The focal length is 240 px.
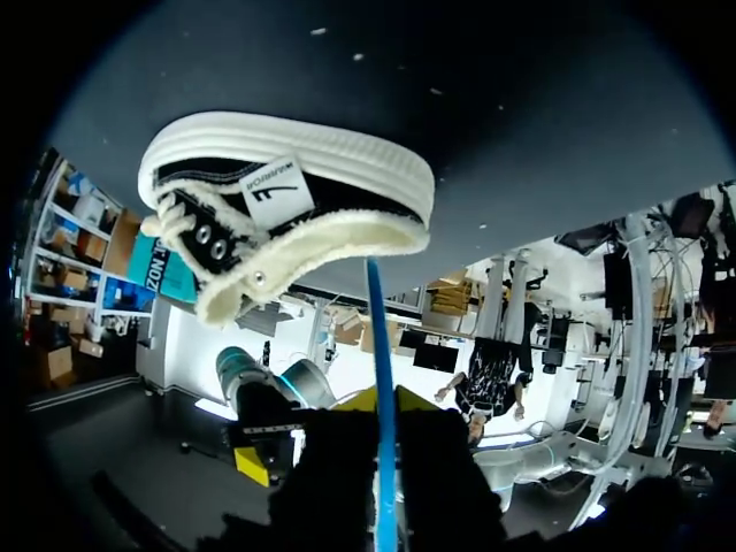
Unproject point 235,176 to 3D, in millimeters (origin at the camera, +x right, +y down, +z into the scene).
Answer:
(-85, -67, 108)

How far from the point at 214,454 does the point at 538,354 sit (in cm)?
556.2

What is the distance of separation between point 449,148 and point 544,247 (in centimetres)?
191.4

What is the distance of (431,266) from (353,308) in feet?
3.97

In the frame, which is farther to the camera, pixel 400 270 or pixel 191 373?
pixel 191 373

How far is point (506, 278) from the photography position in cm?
203.1

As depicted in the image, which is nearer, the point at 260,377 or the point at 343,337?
the point at 260,377

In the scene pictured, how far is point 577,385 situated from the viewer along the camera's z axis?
3.26m

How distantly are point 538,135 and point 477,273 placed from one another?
8.302 ft

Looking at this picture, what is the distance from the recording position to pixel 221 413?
277.9 centimetres

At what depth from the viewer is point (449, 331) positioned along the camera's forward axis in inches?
118.27

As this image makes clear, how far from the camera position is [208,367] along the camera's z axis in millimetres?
2862

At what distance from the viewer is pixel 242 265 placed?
0.10 m

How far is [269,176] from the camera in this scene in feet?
0.35

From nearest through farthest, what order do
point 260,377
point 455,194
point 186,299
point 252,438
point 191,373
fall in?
point 455,194, point 252,438, point 260,377, point 186,299, point 191,373

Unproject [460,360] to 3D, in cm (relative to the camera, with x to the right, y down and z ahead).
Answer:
(110.7, 96.0, 323.6)

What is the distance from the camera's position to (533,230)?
7.01 inches

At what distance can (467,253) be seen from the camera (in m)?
0.27

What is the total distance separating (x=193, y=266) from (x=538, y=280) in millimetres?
2470

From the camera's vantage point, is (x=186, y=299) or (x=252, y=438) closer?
(x=252, y=438)

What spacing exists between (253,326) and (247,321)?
100mm

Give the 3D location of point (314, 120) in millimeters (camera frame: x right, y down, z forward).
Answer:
(-40, -101, 110)

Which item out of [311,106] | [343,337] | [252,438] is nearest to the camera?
[311,106]
